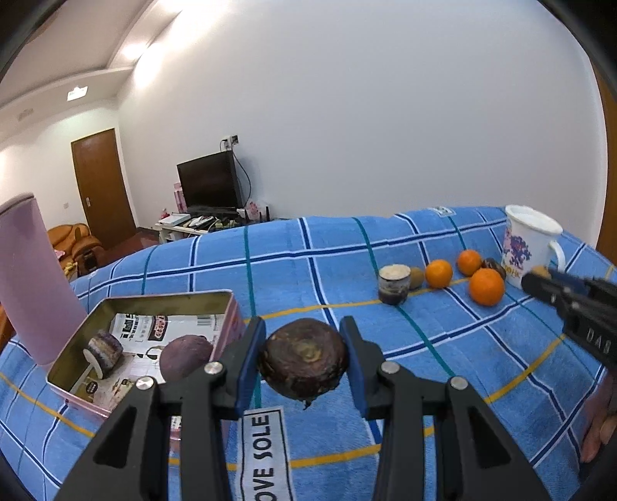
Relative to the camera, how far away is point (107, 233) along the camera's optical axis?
9.982ft

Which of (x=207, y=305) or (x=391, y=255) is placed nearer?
(x=207, y=305)

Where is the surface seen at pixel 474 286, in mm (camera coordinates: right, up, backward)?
(201, -26, -221)

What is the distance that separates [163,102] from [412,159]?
258.1 cm

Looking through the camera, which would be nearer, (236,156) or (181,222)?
(236,156)

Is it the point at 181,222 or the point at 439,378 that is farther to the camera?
the point at 181,222

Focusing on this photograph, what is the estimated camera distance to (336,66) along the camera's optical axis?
0.959 metres

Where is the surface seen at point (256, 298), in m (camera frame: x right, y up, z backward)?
(-0.054, -0.041, -0.274)

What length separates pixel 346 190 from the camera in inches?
51.88

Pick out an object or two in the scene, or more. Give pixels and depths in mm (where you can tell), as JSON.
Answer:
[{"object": "purple round fruit", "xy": [185, 357], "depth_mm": 153}, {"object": "tall pink cylinder", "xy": [27, 278]}, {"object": "open pink tin", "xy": [226, 308]}, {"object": "blue checked cloth", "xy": [309, 270], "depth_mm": 293}, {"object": "dark brown wrinkled fruit", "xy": [304, 357], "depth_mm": 93}]

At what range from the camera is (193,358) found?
0.509ft

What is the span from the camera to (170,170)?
2.243m

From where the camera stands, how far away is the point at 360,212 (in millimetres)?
1335

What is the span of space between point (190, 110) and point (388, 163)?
183.5 centimetres

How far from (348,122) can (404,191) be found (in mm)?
487

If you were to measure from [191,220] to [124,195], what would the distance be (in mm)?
2660

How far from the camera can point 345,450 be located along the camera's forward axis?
116 millimetres

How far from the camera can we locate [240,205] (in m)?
1.669
